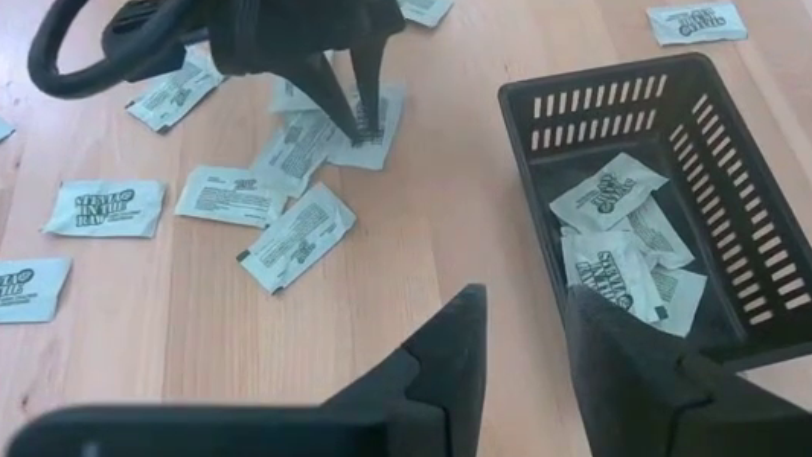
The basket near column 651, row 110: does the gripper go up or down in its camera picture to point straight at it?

up

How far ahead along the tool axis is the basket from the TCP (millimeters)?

192

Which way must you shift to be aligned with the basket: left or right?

right

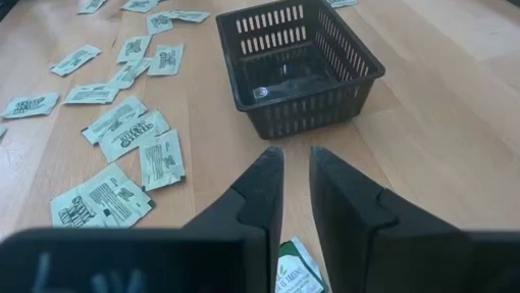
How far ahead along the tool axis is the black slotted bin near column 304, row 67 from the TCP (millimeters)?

244

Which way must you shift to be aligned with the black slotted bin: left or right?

right

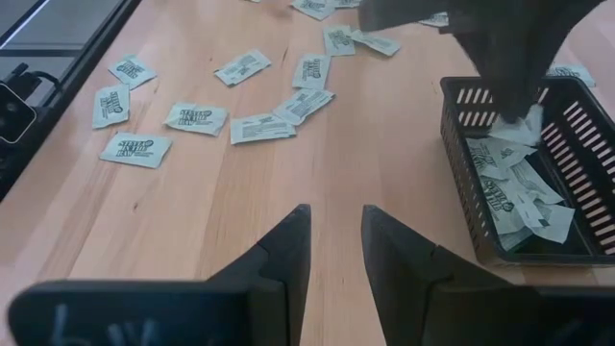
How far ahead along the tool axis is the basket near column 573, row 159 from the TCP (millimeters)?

140

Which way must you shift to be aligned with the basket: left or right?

right

